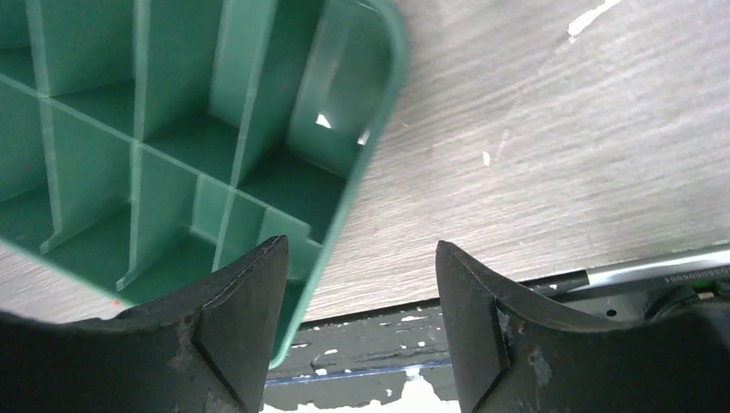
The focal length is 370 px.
Question: Estimate the camera's range to the spot at (x=618, y=312).
A. 25cm
B. 15cm
Answer: A.

Question: Estimate the camera's range to the spot at (x=452, y=233).
A. 109cm
B. 13cm
C. 26cm
D. 53cm
Answer: C.

Question: Estimate the camera's range to the spot at (x=649, y=197).
A. 22cm
B. 11cm
C. 6cm
Answer: A.

Question: Estimate the camera's range to the spot at (x=576, y=275).
A. 25cm
B. 13cm
Answer: A.

Question: Estimate the camera's range to the spot at (x=615, y=294).
A. 24cm
B. 46cm
C. 87cm
Answer: A.

Question: Estimate the camera's range to the spot at (x=402, y=95).
A. 38cm
B. 8cm
C. 13cm
D. 23cm
Answer: D.

Question: What is the depth value of the spot at (x=614, y=292)?
A. 12cm
B. 25cm
Answer: B.

